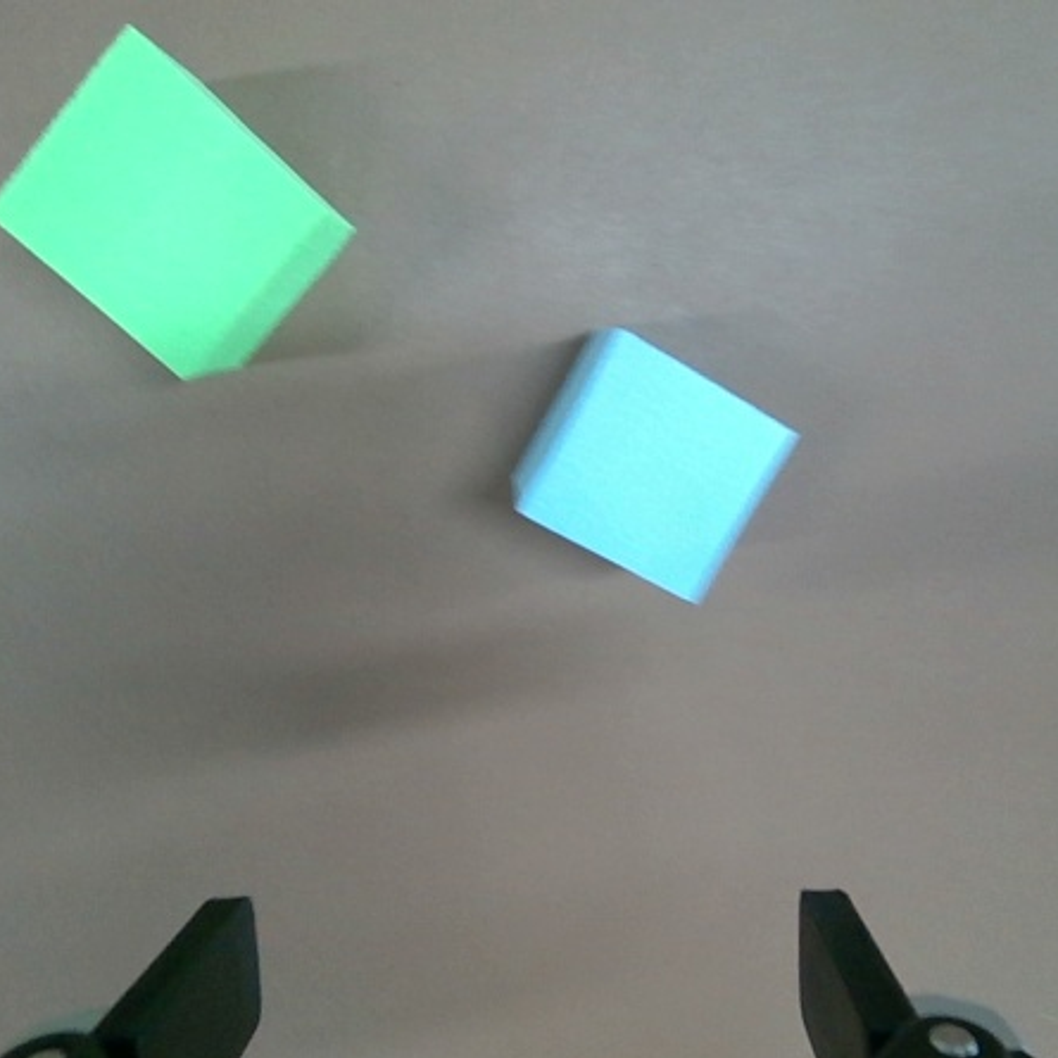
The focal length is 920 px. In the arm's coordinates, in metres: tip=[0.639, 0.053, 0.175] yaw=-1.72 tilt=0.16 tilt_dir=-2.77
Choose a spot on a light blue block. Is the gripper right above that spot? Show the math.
Light blue block: at (650, 464)
Going straight down, the gripper lands at: (514, 615)
Gap right in the picture ≈ 0.040 m
Gap up in the picture ≈ 0.063 m
Picture right, in the arm's axes = (cos(yaw), sin(yaw)) = (cos(-1.72), sin(-1.72)) = (-0.149, -0.989)
Picture up, in the arm's axes = (-sin(yaw), cos(yaw)) = (0.989, -0.149)
Move = gap right · picture right + gap up · picture up = 0.040 · (-0.149, -0.989) + 0.063 · (0.989, -0.149) = (0.056, -0.049) m
New position = tip + move = (0.639, 0.053) + (0.056, -0.049) = (0.695, 0.004) m
Length of the move = √(0.056² + (-0.049)²) = 0.074 m
Lined up (within 0.02 m)? 0.074 ≥ 0.02, so no
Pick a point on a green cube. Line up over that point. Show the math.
Green cube: at (148, 196)
Going straight down, the gripper lands at: (514, 615)
Gap right in the picture ≈ -0.089 m
Gap up in the picture ≈ 0.135 m
Picture right, in the arm's axes = (cos(yaw), sin(yaw)) = (cos(-1.72), sin(-1.72)) = (-0.149, -0.989)
Picture up, in the arm's axes = (-sin(yaw), cos(yaw)) = (0.989, -0.149)
Move = gap right · picture right + gap up · picture up = -0.089 · (-0.149, -0.989) + 0.135 · (0.989, -0.149) = (0.147, 0.068) m
New position = tip + move = (0.639, 0.053) + (0.147, 0.068) = (0.786, 0.121) m
Length of the move = √(0.147² + 0.068²) = 0.162 m
Lined up before moving (within 0.02 m)? 0.162 ≥ 0.02, so no
